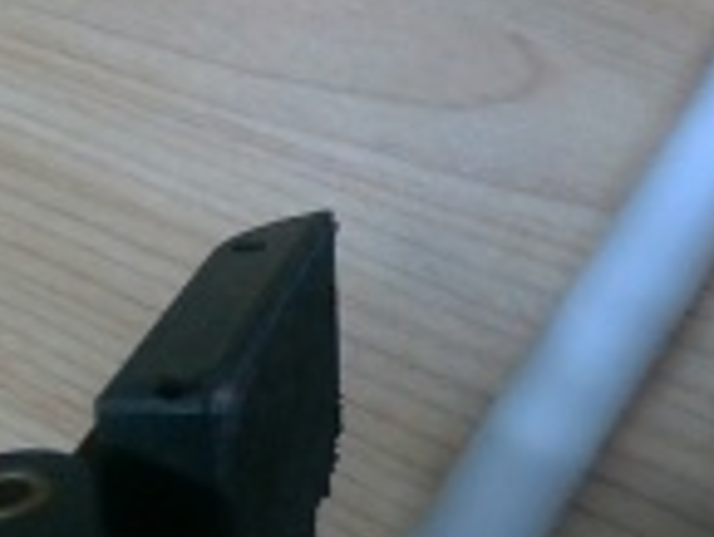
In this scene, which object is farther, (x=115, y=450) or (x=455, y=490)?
(x=455, y=490)

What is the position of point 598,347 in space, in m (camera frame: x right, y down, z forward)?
(0.026, 0.008, 0.113)

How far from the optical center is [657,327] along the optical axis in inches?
4.52

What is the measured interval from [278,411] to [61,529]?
2.0 centimetres

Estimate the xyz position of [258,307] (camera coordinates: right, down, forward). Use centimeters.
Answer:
(-0.7, 0.3, 8.1)

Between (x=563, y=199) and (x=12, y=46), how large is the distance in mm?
79

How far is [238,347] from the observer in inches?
2.95

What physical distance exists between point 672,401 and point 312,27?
0.226 feet

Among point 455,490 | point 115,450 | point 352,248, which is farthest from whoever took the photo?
point 352,248

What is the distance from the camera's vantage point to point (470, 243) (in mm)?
131

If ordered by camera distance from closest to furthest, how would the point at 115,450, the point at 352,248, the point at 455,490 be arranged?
1. the point at 115,450
2. the point at 455,490
3. the point at 352,248

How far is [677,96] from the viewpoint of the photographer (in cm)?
13.2

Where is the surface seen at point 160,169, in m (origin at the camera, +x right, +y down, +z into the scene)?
(-0.025, -0.013, 0.143)

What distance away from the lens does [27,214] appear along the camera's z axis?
0.474 feet

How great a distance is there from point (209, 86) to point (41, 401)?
0.04 m

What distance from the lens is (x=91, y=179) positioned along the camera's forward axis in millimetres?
144

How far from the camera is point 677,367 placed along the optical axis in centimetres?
12.1

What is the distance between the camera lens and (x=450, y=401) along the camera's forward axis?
125 mm

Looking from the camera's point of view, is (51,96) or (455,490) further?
(51,96)

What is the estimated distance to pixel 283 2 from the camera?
14.9 cm

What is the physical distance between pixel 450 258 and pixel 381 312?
11 mm

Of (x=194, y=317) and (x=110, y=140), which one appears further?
(x=110, y=140)

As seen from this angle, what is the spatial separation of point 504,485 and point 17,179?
0.254 ft
